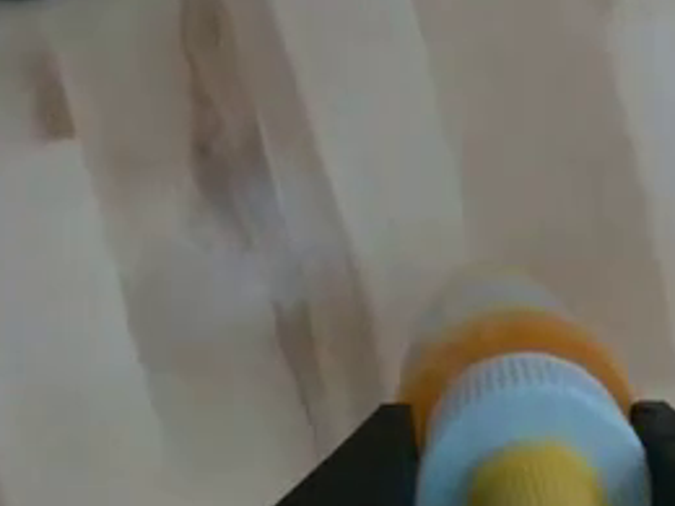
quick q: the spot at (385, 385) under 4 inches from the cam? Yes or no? no
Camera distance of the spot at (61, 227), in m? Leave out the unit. 0.220
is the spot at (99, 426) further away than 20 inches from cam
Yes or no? no
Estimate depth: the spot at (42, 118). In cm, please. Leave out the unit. 22.0
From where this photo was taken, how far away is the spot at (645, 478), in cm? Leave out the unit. 8.7
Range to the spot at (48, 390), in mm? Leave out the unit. 222
